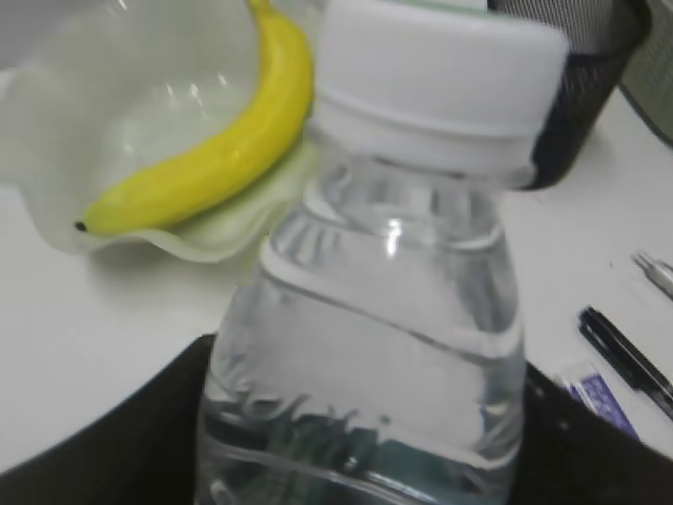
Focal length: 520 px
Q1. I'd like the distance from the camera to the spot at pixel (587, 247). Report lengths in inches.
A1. It's roughly 11.9 inches from the lens.

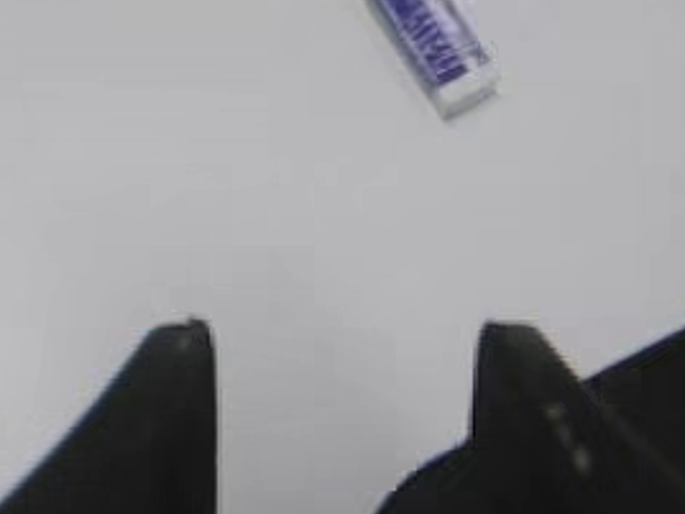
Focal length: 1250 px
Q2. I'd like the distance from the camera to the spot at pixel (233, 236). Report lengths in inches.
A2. It's roughly 13.9 inches from the lens.

